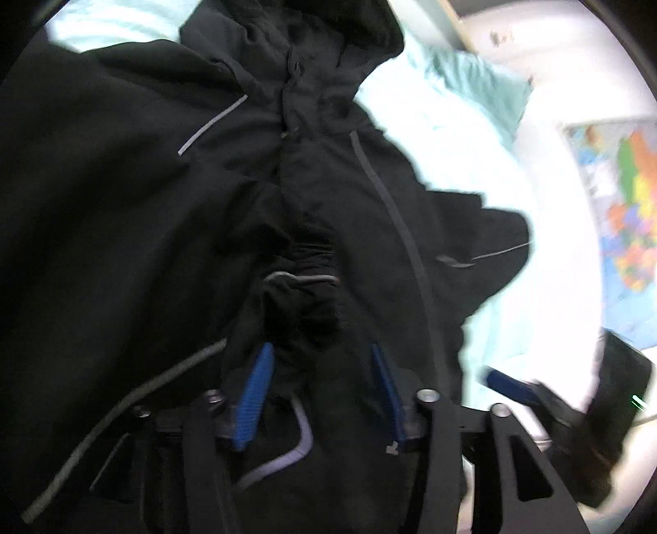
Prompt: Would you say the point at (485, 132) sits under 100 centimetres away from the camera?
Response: Yep

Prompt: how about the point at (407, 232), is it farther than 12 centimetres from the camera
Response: Yep

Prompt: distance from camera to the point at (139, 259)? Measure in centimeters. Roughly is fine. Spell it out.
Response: Nine centimetres

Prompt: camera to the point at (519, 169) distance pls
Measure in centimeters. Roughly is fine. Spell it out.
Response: Sixty centimetres

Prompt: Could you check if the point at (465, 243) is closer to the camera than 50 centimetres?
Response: Yep

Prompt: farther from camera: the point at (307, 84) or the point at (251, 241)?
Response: The point at (307, 84)

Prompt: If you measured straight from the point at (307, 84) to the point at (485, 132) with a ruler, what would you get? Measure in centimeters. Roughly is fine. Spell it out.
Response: Sixty-six centimetres

